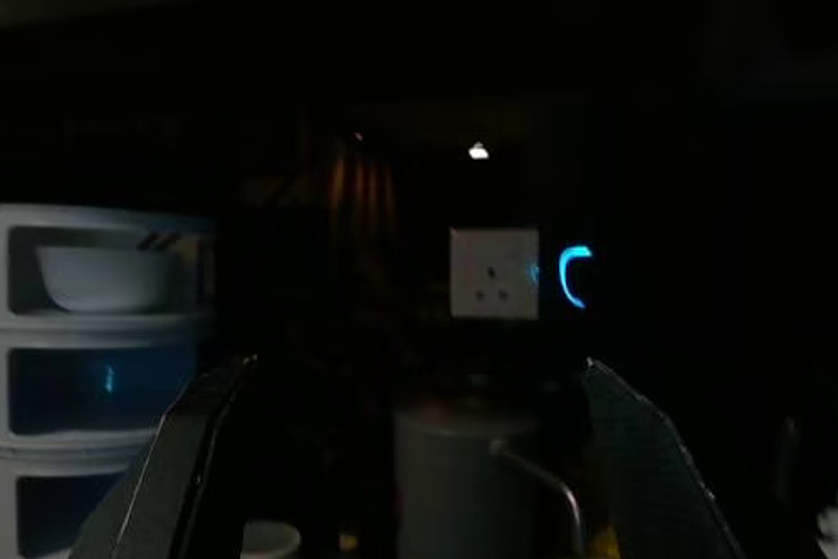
the white bowl seen at (86, 277) broader than 8 centimetres
Answer:
nope
Give the true size of the white bowl seen at (86, 277) along its longest axis. No need to be exact. Write numbers in words.
Answer:
ten centimetres
How far off is the white bowl seen at (86, 277) from whoever took this picture? No need to be exact. Write numbers in words.
Answer:
fifty-seven centimetres
